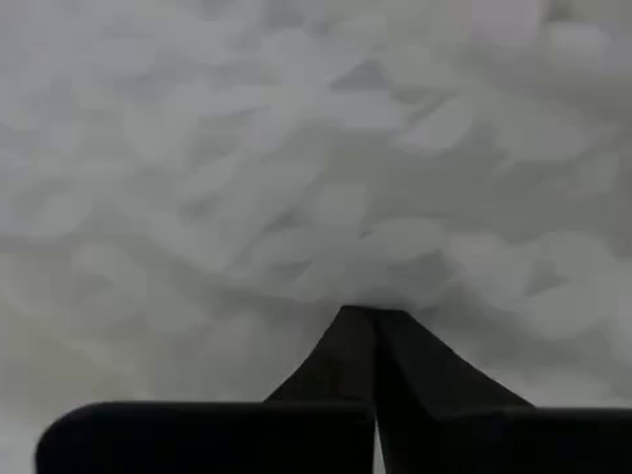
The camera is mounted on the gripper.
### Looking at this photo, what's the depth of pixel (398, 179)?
0.092 metres

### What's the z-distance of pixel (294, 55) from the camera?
0.094 metres

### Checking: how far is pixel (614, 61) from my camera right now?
0.084 metres

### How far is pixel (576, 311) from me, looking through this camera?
0.091 metres

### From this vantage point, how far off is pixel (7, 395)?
0.123 metres

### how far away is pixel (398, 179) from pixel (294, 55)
0.036 metres

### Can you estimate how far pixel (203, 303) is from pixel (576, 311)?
0.086 metres

